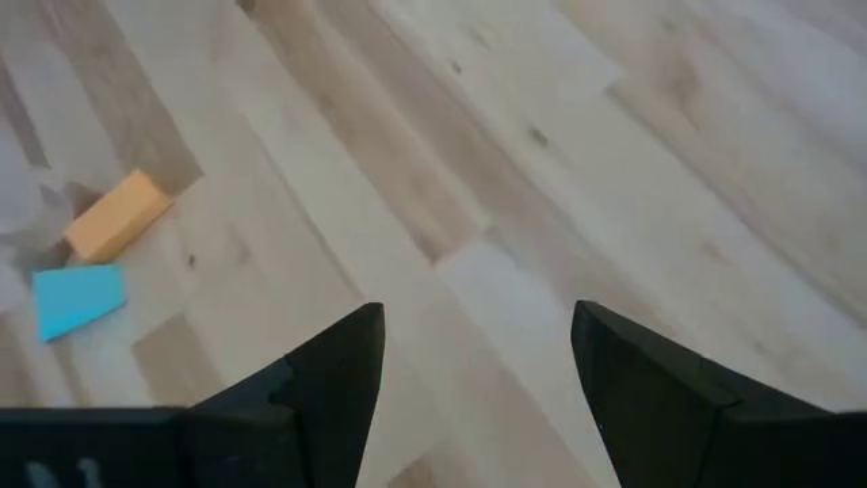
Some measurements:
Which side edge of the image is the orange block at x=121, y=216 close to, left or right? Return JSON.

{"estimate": "left"}

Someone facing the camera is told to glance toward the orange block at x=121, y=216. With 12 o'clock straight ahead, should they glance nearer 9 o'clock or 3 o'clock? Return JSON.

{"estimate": "3 o'clock"}

